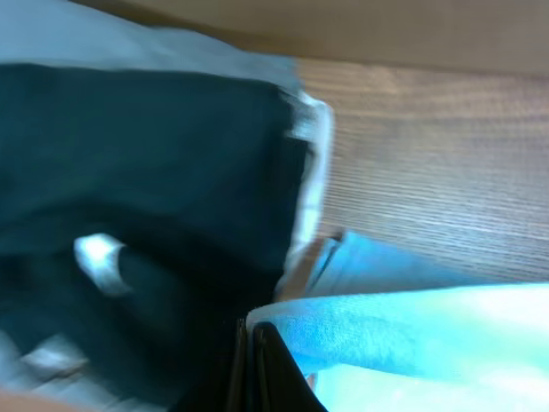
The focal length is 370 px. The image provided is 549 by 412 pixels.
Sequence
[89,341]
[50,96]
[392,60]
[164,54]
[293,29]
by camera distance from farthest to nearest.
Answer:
[392,60]
[293,29]
[164,54]
[50,96]
[89,341]

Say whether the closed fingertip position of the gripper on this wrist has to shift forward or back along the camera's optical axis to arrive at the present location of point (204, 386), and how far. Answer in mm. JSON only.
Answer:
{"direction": "back", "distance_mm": 34}

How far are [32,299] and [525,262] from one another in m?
0.322

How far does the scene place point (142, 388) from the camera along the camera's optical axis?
7.42 inches

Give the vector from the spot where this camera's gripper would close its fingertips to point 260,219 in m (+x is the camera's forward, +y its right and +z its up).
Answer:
(0.101, -0.001, 0.027)

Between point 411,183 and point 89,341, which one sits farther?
point 411,183

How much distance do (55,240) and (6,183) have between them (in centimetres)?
4.7

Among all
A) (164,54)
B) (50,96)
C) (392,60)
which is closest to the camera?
(50,96)

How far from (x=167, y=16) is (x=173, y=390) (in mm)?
259

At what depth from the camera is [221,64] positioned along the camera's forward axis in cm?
23.7

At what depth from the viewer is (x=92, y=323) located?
18.9 cm

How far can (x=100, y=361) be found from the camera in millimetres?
188

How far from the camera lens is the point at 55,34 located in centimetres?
22.9

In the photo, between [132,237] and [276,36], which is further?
[276,36]

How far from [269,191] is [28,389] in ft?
0.692

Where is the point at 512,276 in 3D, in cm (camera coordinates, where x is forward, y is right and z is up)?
(27.3, 17.0, -5.0)

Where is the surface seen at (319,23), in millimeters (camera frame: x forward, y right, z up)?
(261, 31, 127)

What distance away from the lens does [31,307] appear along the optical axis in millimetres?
195

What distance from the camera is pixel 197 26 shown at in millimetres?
288

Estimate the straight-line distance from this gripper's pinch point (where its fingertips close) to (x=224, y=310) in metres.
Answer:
0.097

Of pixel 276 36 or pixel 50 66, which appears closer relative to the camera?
pixel 50 66

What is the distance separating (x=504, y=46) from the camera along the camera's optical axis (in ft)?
0.843

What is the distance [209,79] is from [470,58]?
200 millimetres

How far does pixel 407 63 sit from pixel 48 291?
29.9 cm

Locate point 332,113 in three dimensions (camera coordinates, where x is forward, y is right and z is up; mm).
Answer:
(311, 47, 76)

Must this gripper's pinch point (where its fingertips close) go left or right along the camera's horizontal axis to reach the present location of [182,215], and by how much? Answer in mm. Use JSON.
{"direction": "left", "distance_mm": 44}

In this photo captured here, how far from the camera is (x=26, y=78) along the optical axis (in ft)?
0.703
